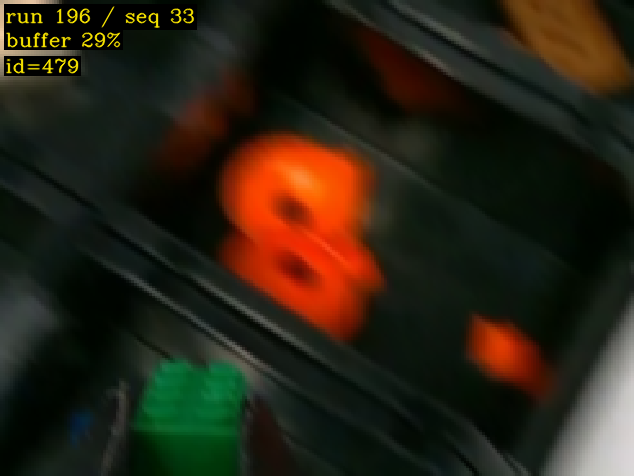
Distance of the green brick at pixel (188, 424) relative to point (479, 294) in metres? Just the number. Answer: 0.261
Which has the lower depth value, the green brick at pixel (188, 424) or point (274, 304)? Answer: green brick at pixel (188, 424)
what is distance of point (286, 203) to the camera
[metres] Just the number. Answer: 0.371
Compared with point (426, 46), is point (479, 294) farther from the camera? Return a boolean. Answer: true
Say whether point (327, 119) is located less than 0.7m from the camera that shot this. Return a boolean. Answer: true
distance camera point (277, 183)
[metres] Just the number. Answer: 0.372
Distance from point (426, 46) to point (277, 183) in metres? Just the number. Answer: 0.080
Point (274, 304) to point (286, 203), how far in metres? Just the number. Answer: 0.082
